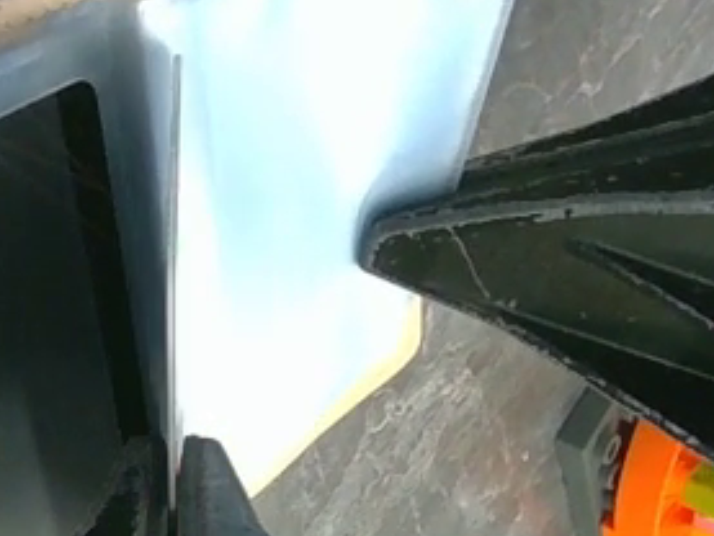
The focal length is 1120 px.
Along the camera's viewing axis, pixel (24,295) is 134 millimetres out.
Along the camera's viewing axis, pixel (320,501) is 236 millimetres out.
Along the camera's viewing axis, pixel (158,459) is 129 millimetres out.
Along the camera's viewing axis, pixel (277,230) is 180 millimetres out.
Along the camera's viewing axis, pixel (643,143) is 184 millimetres out.
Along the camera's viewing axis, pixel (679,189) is 175 millimetres out.
